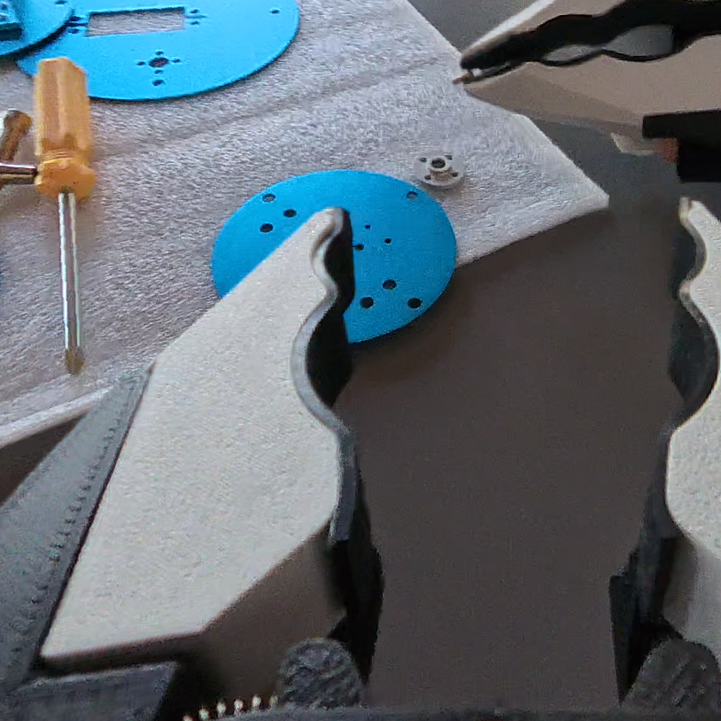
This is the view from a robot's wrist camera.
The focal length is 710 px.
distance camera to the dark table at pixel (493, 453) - 203 millimetres
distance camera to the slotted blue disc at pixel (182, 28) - 333 millimetres
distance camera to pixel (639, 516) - 188 millimetres
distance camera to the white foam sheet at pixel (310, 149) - 279 millimetres
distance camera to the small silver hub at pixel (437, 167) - 266 millimetres
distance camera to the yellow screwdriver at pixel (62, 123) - 271 millimetres
